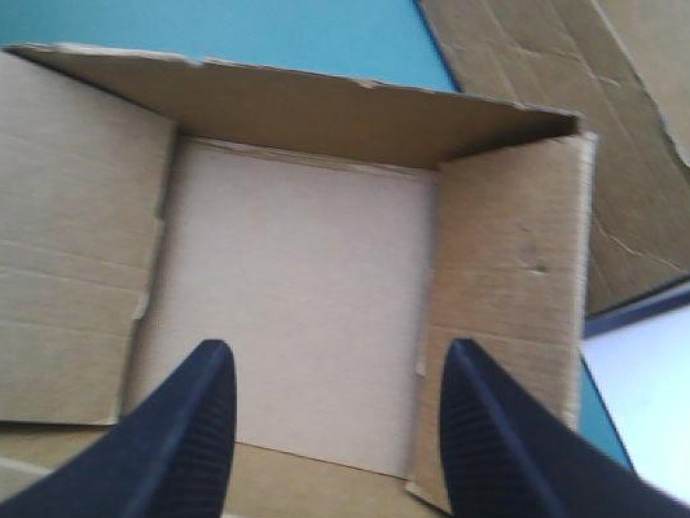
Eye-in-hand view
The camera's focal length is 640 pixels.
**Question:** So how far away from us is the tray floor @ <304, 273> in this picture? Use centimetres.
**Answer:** 36.5 cm.

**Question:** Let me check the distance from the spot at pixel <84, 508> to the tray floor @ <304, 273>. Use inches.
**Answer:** 11.7 in.

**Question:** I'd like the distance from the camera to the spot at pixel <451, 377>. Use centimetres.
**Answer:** 11.1 cm.

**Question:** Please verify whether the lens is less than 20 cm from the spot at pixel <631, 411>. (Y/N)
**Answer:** N.

